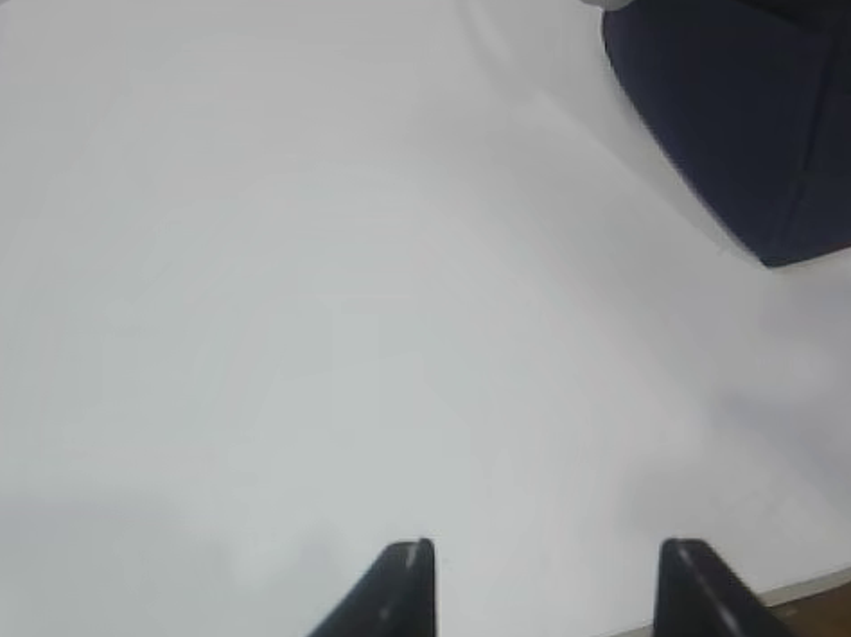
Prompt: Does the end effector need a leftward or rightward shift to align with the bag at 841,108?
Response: Pretty sure it's right.

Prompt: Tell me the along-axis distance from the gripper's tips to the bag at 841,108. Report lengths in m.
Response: 0.283 metres ahead.

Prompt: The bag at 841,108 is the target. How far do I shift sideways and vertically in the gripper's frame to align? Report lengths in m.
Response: Move the gripper 0.126 metres right and 0.042 metres up.

